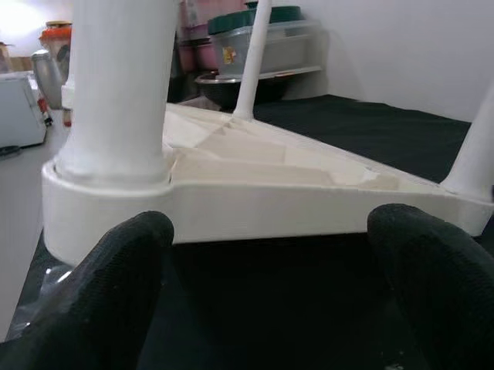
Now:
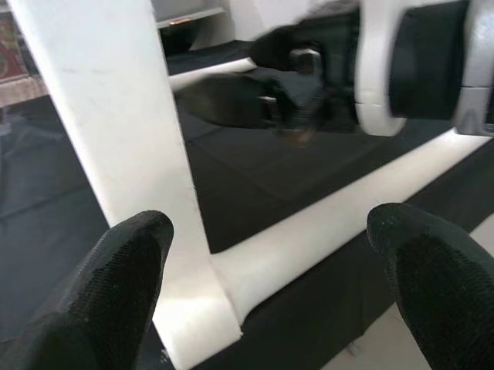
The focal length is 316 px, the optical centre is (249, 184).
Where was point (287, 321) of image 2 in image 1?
out of view
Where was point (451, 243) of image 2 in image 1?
on the gripper
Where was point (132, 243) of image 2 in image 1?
on the gripper
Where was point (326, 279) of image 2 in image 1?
out of view
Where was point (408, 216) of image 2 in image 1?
on the gripper
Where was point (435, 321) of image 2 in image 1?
on the gripper
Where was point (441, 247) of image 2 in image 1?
on the gripper
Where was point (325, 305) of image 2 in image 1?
out of view
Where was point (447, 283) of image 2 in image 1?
on the gripper
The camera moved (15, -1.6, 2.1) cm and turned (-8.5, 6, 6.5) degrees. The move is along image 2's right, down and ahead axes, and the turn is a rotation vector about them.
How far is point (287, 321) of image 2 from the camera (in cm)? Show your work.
Same point in image 1: out of view, so can't triangulate
Depth ≈ 23.3 cm
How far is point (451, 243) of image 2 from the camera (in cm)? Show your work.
Same point in image 1: it moves with the camera, so can't triangulate
Depth ≈ 7.2 cm
